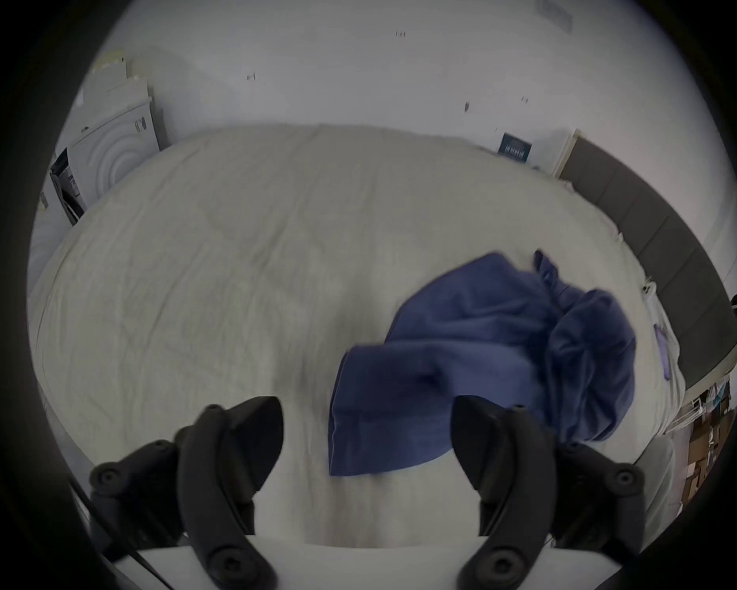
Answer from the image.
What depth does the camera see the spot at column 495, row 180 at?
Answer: Roughly 47.8 centimeters from the viewpoint.
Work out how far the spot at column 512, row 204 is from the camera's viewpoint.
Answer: Approximately 39.9 centimeters.
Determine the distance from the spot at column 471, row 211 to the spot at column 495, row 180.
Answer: Close to 25.4 centimeters.
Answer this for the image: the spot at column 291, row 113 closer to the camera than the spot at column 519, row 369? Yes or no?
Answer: no
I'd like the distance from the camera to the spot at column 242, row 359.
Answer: Somewhere near 16.6 centimeters.
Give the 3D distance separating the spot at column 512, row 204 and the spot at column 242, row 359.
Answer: 54.7 centimeters or so.
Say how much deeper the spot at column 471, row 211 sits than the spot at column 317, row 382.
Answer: My estimate is 18.3 centimeters.
